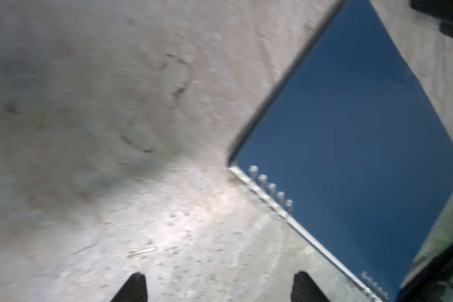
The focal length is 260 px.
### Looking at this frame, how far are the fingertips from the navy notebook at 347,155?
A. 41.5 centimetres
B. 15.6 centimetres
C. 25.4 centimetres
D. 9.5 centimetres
B

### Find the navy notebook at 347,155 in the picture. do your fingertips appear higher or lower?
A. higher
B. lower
B

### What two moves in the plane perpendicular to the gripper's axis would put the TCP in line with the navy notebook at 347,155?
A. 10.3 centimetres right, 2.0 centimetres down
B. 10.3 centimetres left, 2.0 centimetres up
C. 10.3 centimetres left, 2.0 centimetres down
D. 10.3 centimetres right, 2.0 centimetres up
A

